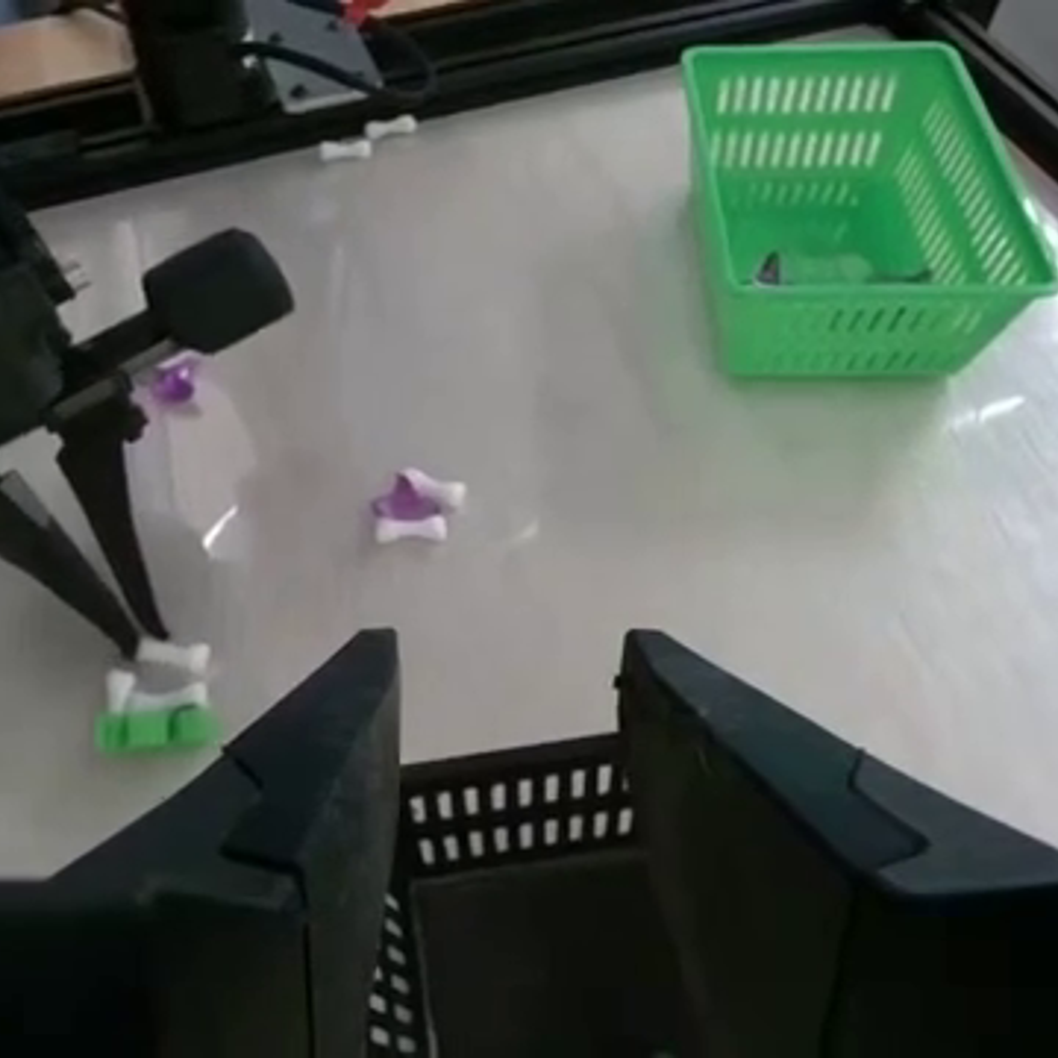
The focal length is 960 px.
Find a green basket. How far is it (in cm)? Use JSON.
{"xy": [874, 248], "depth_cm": 41.3}
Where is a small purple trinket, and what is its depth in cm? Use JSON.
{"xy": [404, 504], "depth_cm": 34.0}
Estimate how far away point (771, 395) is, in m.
0.366
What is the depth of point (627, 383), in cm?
37.4
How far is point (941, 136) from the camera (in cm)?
38.9
